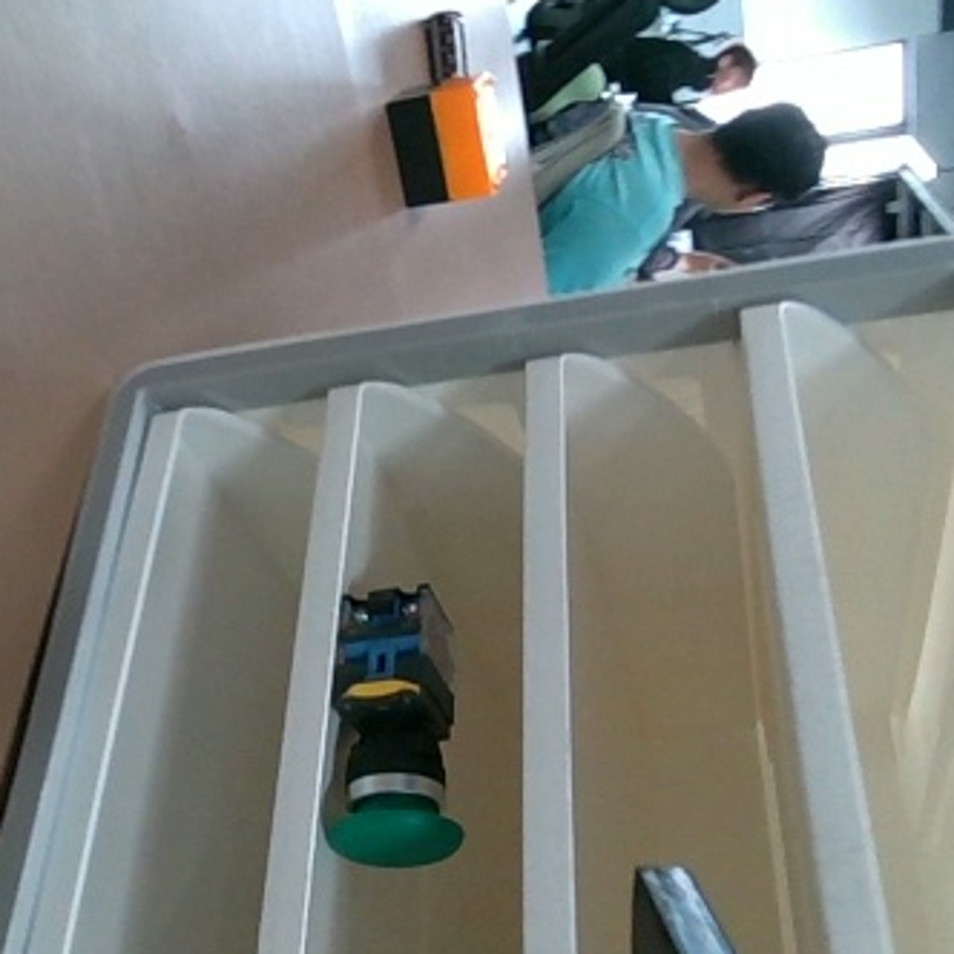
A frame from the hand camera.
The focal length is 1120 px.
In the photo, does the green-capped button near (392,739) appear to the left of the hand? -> no
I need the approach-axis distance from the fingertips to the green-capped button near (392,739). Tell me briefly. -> Around 15.3 cm to go.
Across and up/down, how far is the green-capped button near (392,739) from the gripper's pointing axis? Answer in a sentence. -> Move the gripper 1.3 cm to the right and 2.6 cm down.
